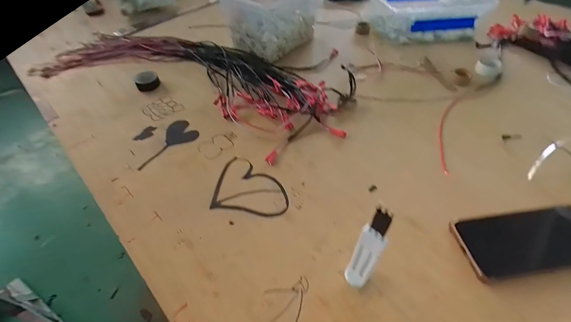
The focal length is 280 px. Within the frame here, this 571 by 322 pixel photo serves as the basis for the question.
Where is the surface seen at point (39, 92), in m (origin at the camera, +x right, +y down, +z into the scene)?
(-0.497, -0.139, 0.565)

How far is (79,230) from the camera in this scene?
3.687 feet

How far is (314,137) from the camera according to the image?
46.8 cm

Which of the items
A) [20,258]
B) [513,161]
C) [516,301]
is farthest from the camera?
[20,258]

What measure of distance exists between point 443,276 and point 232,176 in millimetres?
292

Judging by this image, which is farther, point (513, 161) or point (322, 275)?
point (513, 161)

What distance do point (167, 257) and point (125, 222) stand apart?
7.7cm

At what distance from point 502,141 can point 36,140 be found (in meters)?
1.94

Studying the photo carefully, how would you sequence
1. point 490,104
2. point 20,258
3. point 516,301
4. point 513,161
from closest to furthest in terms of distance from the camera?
point 516,301 < point 513,161 < point 490,104 < point 20,258

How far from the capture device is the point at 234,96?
505mm

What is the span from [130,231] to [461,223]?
412 mm

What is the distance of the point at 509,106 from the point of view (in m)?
0.49

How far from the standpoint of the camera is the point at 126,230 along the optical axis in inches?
13.80

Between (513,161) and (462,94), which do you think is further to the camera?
(462,94)

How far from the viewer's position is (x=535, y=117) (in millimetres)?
474

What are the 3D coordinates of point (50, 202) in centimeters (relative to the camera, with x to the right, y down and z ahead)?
(-107.2, 18.7, 127.7)

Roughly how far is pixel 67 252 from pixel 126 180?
38.80 inches

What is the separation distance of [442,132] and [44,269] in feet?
4.58

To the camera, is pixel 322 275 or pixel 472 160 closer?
pixel 322 275

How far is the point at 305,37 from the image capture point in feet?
2.09

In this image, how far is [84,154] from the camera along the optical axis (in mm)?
454

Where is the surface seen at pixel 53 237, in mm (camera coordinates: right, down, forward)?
(-947, 311, 1139)

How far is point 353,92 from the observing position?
1.626ft
